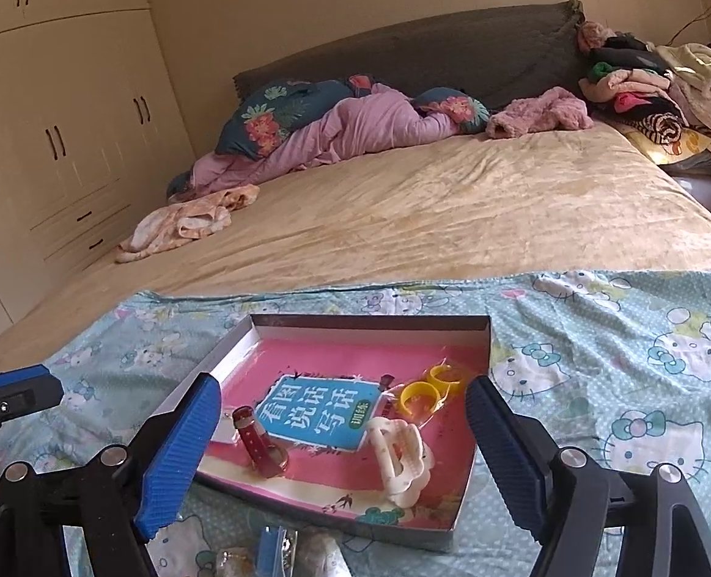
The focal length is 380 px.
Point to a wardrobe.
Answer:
(10, 157)

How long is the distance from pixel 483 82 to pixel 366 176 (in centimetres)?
104.6

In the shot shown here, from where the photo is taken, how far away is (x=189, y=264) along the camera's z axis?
85.5cm

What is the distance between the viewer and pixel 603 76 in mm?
1153

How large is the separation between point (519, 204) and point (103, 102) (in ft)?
8.76

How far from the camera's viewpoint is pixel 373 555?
0.21 meters

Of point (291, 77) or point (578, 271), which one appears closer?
point (578, 271)

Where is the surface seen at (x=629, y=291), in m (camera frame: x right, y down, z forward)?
(0.332, 0.005, 0.366)

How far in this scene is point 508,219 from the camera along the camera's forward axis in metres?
0.64

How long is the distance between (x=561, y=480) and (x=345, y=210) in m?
0.86

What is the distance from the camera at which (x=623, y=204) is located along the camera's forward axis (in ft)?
1.88

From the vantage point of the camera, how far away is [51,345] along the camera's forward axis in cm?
65.3

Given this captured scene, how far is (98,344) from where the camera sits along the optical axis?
1.921ft

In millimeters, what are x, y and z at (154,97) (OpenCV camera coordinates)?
(-1564, -1498, 2366)

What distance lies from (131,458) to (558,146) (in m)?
1.24

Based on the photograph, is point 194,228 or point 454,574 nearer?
point 454,574

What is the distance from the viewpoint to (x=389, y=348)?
1.335ft

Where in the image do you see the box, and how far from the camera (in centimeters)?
(370, 319), 41.2 centimeters

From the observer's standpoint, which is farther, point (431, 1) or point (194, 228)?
point (431, 1)
